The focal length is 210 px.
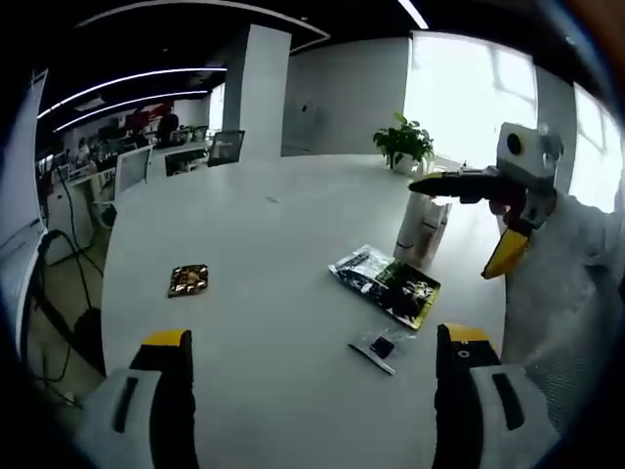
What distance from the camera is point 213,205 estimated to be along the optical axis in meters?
0.489

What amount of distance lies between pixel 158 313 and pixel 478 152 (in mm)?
2791

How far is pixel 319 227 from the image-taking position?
42.9 centimetres

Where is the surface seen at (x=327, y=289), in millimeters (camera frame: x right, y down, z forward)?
(15, 75, 274)

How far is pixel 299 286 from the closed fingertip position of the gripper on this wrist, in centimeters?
15.4

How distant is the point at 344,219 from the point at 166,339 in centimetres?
43.1

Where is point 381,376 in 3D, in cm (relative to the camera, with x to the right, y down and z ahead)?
(6.6, 14.4, 16.5)

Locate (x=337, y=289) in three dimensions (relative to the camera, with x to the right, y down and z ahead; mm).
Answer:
(29, 75, 275)

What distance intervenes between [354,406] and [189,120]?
21.677ft

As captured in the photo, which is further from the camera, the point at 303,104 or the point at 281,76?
the point at 303,104

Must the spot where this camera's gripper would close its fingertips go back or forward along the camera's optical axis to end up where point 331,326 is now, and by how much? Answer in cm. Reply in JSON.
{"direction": "forward", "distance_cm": 9.7}

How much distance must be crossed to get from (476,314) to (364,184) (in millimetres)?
629

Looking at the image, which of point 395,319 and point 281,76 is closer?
point 395,319

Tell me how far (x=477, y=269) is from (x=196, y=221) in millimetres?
622

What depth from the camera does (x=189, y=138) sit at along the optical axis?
113.29 inches

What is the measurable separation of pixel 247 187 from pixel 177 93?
19.595 feet

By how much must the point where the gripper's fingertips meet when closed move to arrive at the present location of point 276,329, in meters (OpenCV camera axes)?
(-0.042, 0.056, 0.086)

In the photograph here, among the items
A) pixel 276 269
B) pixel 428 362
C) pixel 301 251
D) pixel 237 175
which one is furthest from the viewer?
pixel 237 175

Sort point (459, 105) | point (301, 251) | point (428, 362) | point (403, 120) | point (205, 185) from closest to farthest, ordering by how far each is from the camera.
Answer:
point (428, 362) → point (301, 251) → point (205, 185) → point (403, 120) → point (459, 105)

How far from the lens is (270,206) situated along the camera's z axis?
0.503m

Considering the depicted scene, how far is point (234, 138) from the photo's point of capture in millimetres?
1914

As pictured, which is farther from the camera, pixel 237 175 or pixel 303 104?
pixel 303 104

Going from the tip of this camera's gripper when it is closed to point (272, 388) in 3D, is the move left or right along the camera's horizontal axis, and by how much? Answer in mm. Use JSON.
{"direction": "left", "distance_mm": 38}

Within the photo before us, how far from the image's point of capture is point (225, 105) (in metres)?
2.492

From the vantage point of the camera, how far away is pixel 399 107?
215.5 cm

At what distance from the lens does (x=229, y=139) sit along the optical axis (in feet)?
6.322

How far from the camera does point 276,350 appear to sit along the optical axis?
0.616 ft
